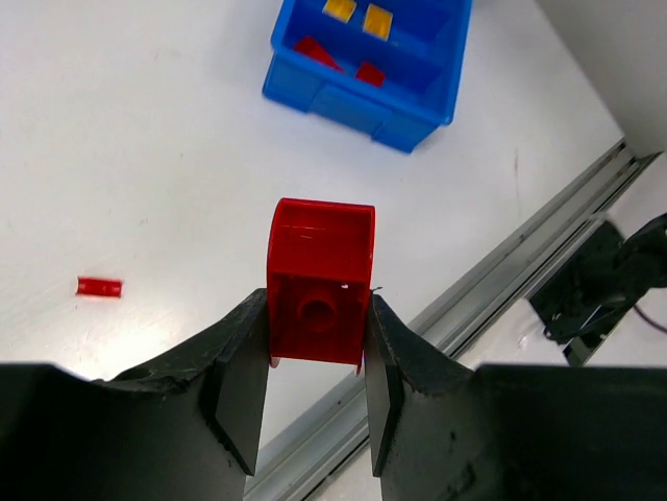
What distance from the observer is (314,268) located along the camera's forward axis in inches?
4.99

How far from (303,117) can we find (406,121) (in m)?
0.116

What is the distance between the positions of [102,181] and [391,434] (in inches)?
15.39

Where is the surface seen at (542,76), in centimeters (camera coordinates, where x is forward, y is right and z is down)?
(60.6, 31.3, -26.5)

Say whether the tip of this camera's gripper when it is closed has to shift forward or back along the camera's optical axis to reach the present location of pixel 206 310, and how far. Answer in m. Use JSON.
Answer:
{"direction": "forward", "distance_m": 0.238}

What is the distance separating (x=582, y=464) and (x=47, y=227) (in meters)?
0.427

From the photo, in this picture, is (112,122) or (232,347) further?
(112,122)

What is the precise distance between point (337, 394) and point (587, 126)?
54.8 centimetres

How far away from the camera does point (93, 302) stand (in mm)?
357

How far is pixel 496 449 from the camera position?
0.120 ft

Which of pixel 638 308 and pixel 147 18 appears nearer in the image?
pixel 147 18

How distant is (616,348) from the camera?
54.6 cm

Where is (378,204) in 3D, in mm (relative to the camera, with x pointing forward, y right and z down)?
(471, 52, -58)

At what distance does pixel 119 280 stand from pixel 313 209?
0.301 metres

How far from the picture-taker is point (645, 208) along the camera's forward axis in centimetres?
61.1

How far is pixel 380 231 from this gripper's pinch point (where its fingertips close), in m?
0.324

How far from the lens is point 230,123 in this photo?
17.03 inches

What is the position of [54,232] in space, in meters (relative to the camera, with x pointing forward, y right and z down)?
(0.358, -0.247, -0.020)

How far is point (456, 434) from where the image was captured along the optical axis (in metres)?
0.047

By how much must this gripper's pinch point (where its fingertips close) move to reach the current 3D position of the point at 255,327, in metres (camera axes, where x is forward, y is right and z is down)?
(-0.033, -0.016, 0.004)

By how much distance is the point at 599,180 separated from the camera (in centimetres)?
61.6

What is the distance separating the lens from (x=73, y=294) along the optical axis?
35.3cm

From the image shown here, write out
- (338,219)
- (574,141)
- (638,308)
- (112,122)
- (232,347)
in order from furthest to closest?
(574,141)
(638,308)
(112,122)
(338,219)
(232,347)

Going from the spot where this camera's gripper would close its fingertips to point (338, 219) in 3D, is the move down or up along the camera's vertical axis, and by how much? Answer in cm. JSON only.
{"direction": "up", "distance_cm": 2.8}

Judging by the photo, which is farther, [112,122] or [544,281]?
[544,281]

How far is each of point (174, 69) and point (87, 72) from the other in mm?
82

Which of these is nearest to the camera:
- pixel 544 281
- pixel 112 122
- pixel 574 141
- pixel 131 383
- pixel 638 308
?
pixel 131 383
